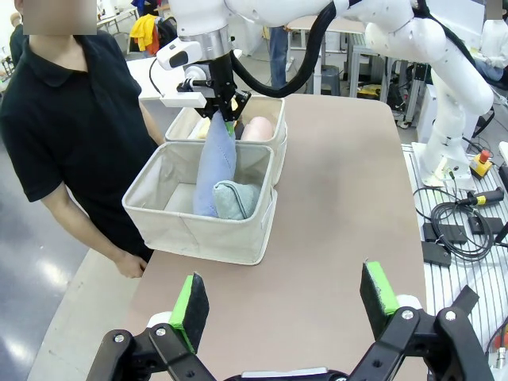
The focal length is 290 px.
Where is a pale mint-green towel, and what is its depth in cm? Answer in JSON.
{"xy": [235, 198], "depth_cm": 49.2}
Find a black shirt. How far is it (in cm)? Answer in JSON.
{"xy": [75, 131], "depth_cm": 54.4}
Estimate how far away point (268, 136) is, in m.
0.772
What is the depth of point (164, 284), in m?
0.561
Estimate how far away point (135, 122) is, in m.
0.726
